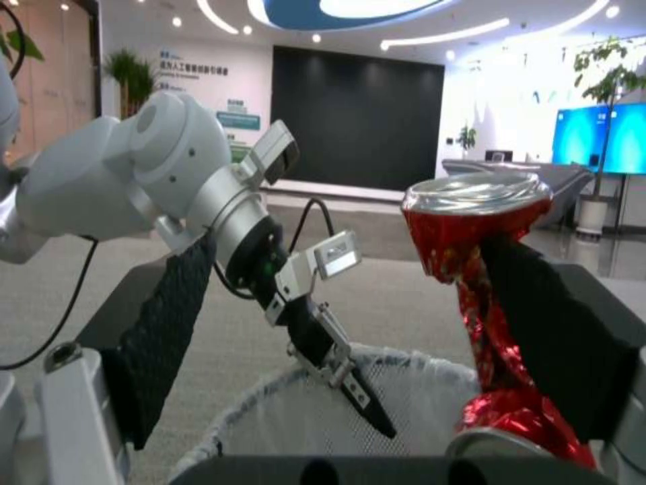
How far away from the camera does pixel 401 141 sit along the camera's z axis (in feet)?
17.866

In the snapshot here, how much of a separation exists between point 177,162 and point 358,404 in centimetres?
22.7

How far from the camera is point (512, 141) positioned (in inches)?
206.85

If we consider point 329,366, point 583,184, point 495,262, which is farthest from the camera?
point 583,184

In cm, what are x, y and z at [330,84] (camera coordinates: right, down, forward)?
(12.4, -193.5, 534.6)

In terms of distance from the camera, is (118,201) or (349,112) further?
(349,112)

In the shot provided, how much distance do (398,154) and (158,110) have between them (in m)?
5.415

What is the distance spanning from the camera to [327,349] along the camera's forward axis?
11.32 inches

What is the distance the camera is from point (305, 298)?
29.3 cm

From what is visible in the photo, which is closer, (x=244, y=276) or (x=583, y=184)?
(x=244, y=276)

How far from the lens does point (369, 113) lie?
540.8 centimetres

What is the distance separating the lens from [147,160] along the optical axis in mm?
293

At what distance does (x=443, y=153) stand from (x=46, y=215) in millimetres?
5703

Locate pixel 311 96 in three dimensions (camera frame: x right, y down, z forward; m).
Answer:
(-0.185, -1.794, 5.372)

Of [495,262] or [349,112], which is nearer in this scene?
[495,262]

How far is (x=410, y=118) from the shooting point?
17.818 ft

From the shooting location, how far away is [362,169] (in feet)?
17.659

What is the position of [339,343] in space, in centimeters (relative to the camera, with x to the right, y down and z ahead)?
(1.4, 6.8, 29.0)

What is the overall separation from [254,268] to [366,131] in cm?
536.2

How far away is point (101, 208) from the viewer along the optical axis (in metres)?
0.342

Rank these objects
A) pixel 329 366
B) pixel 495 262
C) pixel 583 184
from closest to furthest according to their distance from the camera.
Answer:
pixel 495 262 < pixel 329 366 < pixel 583 184

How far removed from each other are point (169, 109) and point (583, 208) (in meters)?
5.661

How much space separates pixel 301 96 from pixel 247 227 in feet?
17.699
